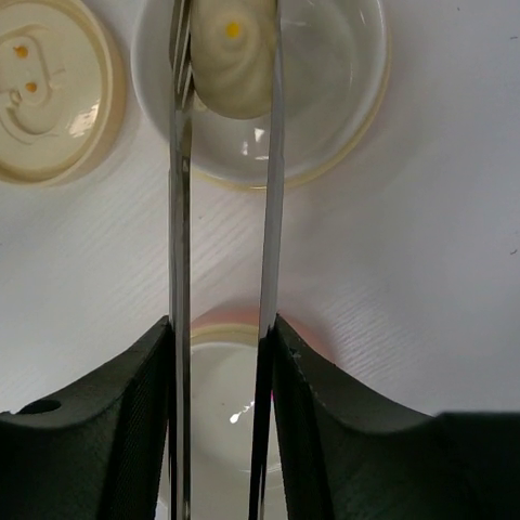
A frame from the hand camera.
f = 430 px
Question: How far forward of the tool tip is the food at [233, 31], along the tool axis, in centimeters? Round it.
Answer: 6 centimeters forward.

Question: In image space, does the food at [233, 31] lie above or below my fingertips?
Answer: Above.

